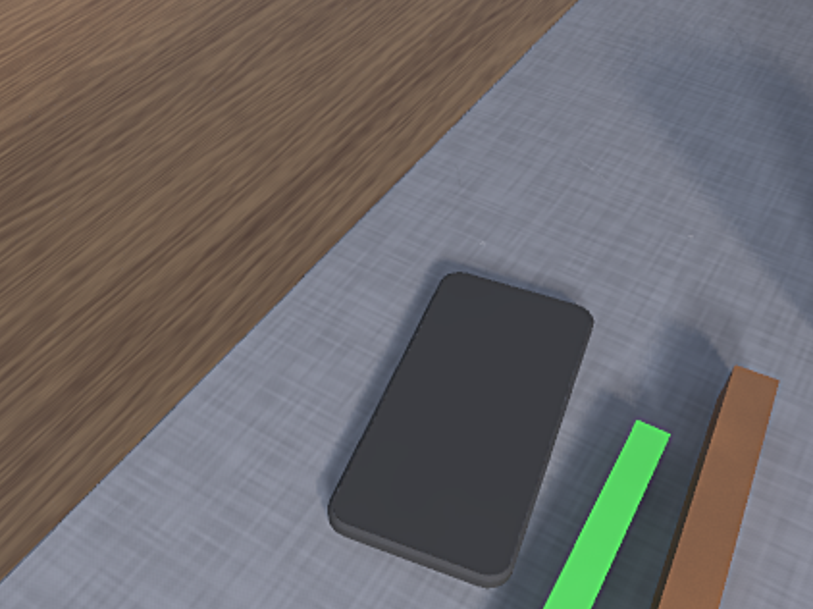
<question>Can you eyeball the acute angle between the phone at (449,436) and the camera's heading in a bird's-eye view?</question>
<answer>17°</answer>
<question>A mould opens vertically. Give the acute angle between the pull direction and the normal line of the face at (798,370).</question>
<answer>0°</answer>
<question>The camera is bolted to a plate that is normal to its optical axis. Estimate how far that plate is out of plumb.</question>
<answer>45°</answer>
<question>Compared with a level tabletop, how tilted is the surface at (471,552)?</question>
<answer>0°</answer>
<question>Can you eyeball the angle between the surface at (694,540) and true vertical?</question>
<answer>90°</answer>
